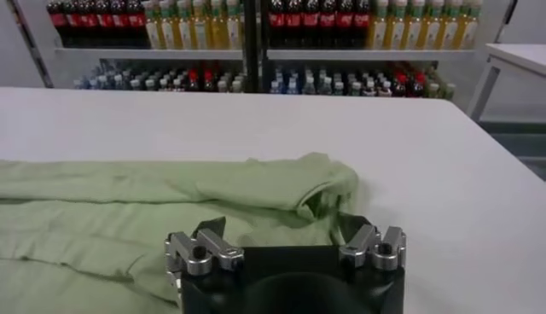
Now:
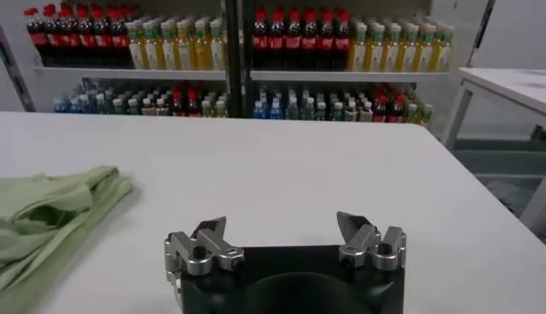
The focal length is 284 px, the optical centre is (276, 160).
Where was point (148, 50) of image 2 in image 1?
[164, 30]
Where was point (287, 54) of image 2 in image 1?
[304, 32]
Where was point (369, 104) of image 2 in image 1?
[388, 84]
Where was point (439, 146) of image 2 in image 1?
[466, 121]
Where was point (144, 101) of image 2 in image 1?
[161, 81]
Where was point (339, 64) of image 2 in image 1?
[359, 42]
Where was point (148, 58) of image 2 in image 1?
[164, 38]
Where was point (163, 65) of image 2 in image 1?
[179, 45]
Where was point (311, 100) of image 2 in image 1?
[329, 80]
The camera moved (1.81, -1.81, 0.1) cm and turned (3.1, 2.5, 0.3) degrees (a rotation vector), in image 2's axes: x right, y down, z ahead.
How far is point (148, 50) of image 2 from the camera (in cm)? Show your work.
Match in image 1: (164, 30)
Lens distortion: small
Corrected for the turn = (164, 30) rotated by (-3.1, -2.5, -0.3) degrees = (152, 47)
Parallax in x = 152 - 148 = 4 px, too small to triangulate
Depth ≈ 123.2 cm
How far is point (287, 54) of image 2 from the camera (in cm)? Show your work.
Match in image 1: (304, 32)
Lens distortion: small
Corrected for the turn = (304, 32) rotated by (-3.1, -2.5, -0.3) degrees = (290, 50)
Parallax in y = 50 - 54 = -4 px, too small to triangulate
Depth ≈ 123.5 cm
